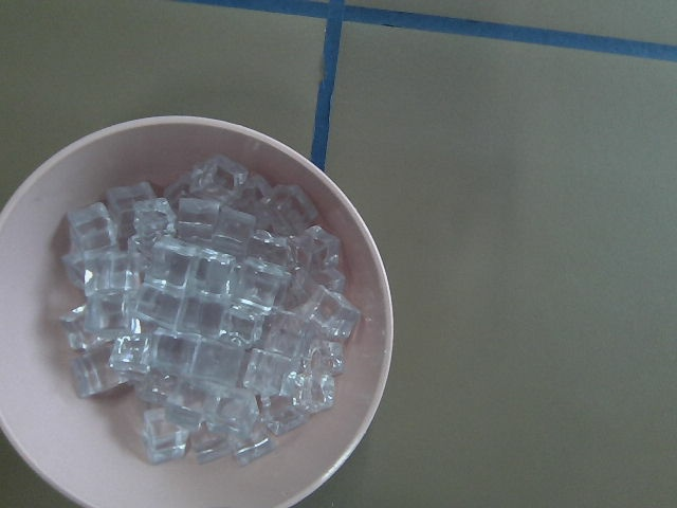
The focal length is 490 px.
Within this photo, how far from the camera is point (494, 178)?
324 mm

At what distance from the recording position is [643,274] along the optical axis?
0.327m

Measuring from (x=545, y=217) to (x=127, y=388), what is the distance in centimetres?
28.7

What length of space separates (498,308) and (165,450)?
225 mm

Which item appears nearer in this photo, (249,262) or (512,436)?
(249,262)

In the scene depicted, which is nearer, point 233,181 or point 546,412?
point 233,181

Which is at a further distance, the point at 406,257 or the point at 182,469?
the point at 406,257

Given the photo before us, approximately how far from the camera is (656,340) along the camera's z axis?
33.0 cm

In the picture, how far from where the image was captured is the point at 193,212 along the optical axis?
0.275m

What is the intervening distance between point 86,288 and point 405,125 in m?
0.216

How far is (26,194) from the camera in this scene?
232 millimetres

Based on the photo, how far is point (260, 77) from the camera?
1.052ft

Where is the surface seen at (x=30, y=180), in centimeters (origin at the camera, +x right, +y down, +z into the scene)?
(-14.6, -3.4, 23.0)

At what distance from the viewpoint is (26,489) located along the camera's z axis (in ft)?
1.100

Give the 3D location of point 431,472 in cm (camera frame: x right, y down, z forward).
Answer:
(6.3, 15.1, 33.5)

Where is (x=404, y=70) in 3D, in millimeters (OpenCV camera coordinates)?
(42, -119, 320)

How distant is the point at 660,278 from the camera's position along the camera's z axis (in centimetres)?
32.7

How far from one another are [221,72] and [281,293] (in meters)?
0.154

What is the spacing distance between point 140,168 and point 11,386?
0.129m

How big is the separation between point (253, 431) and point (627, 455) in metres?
0.255

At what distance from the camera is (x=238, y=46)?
0.320m
